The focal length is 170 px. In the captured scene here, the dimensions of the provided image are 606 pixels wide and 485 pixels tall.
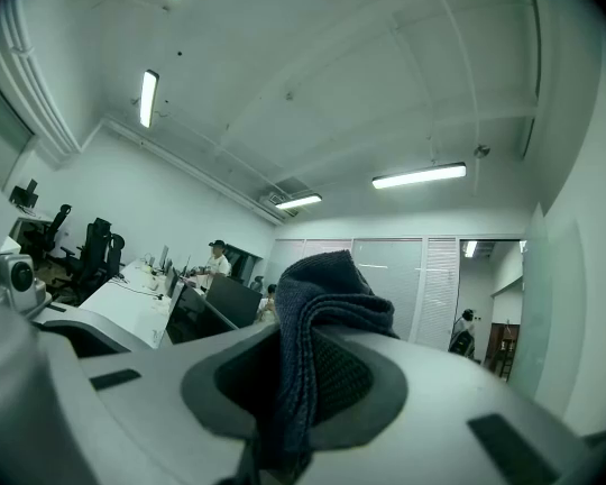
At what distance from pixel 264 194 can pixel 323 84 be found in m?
3.108

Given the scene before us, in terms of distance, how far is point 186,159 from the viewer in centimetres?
303.0

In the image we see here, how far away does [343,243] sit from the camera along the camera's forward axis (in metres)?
3.143

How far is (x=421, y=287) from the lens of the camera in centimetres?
198.8

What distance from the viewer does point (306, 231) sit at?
12.944 feet

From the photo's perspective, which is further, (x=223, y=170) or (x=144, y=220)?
(x=223, y=170)

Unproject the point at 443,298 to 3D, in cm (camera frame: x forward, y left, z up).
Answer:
(174.8, -178.0, -70.4)

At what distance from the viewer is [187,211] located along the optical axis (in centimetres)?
322.9

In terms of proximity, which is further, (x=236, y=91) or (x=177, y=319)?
(x=236, y=91)

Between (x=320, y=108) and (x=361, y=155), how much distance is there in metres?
1.102

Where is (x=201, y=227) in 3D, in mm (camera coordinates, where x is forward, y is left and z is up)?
(3461, 2301, 340)

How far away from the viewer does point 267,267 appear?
4.449 meters

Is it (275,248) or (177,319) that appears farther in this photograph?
(275,248)

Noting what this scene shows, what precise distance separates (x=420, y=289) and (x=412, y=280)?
16.5 centimetres

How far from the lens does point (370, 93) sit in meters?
1.626

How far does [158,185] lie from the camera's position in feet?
9.000

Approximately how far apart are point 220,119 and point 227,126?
0.569 ft
